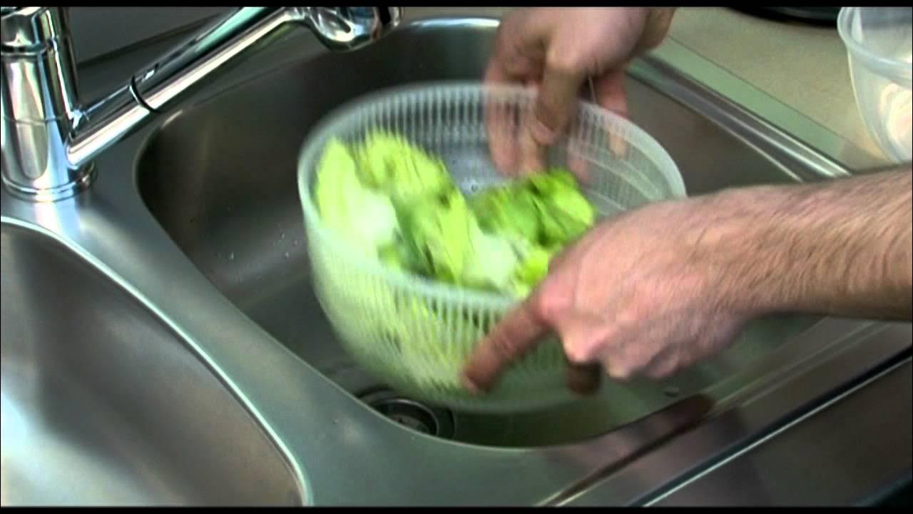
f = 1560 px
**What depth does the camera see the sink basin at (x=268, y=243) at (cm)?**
115.0

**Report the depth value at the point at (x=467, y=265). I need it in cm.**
92.2

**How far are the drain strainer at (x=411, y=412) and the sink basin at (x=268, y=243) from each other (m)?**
0.197

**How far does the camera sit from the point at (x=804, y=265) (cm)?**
84.0

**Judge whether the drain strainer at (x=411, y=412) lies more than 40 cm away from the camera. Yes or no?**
Yes

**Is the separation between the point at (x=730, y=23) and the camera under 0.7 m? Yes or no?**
No

